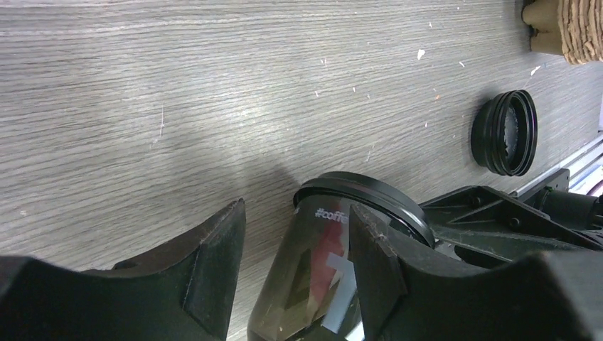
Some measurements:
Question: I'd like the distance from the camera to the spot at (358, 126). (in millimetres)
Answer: 238 mm

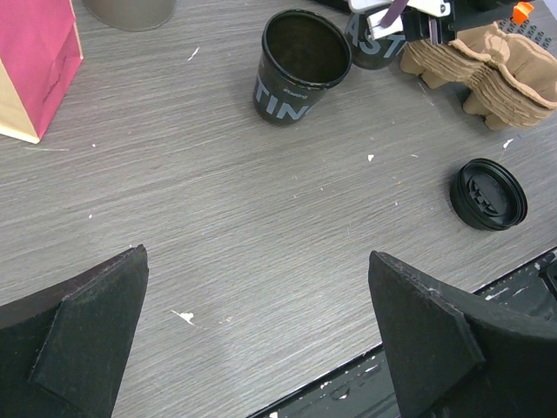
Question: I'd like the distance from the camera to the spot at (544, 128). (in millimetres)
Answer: 580 mm

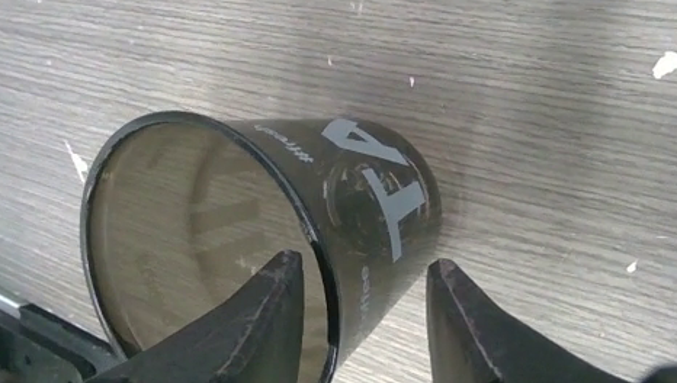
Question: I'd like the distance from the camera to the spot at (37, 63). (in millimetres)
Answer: 333 mm

